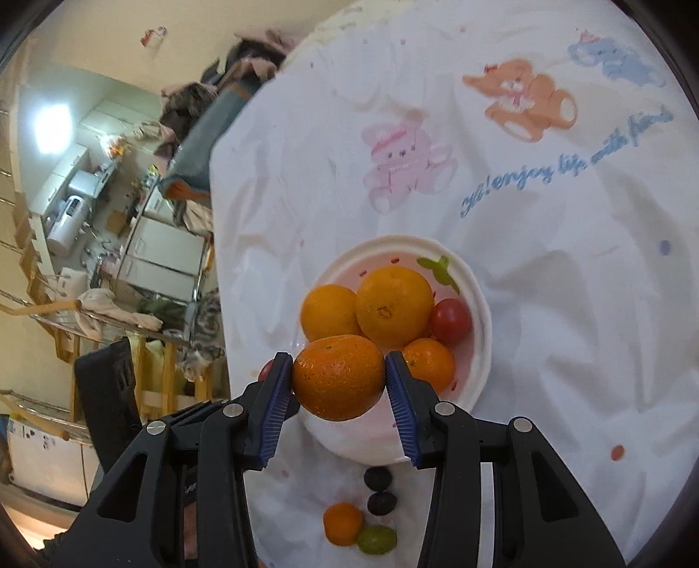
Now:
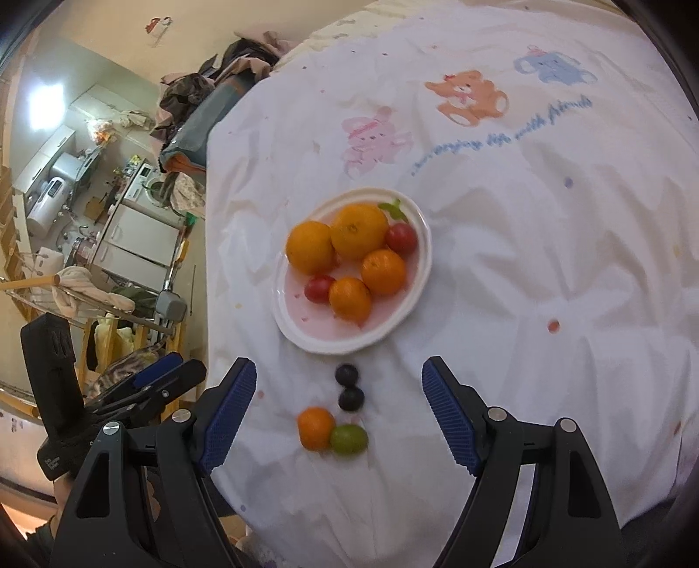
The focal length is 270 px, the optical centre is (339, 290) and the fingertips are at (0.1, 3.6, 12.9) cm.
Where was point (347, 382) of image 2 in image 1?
[378, 487]
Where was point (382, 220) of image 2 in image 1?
[424, 295]
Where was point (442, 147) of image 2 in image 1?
[503, 178]
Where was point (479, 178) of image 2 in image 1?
[556, 230]
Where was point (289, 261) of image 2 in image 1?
[306, 336]
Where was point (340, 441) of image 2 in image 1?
[367, 544]
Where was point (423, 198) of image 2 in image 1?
[479, 254]
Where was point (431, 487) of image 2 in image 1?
out of view
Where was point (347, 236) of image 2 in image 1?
[377, 320]
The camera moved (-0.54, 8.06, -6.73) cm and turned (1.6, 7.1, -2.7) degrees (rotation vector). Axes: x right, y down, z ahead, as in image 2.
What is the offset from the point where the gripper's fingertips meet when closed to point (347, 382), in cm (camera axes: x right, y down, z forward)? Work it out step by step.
In image 1: (378, 487)
Lens distortion: too large to triangulate
Depth by eye ≈ 24.1 cm
Right of the camera ≈ 0.8 cm
Down from the camera ≈ 8.5 cm
Offset = (right, down, depth) − fingertips = (0.8, 8.5, 24.1) − (0.1, 3.6, 12.9) = (0.7, 4.9, 11.2) cm
If I closed now, would that point be between the fingertips? no
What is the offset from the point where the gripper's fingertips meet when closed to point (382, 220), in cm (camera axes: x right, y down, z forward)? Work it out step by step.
In image 1: (424, 295)
Lens distortion: small
With the camera's turn undone = (424, 295) rotated by (-1.6, -7.1, 2.7) degrees = (388, 305)
Disparity in y = 305 − 220 = 85 px
Pixels from centre = 305 − 290 = 15 px
Depth = (focal length × move down − pixels from centre × move ahead) ÷ disparity = (270 × 8.06 − 15 × (-6.73)) ÷ 85 = (2176.2 − (-100.95)) ÷ 85 = 2277.15 ÷ 85 = 26.8 cm
Right of the camera ≈ 4.4 cm
Down from the camera ≈ -7.2 cm
Offset = (right, down, depth) − fingertips = (4.4, -7.2, 26.8) − (0.1, 3.6, 12.9) = (4.3, -10.8, 13.9) cm
If I closed now, would that point be between the fingertips? no
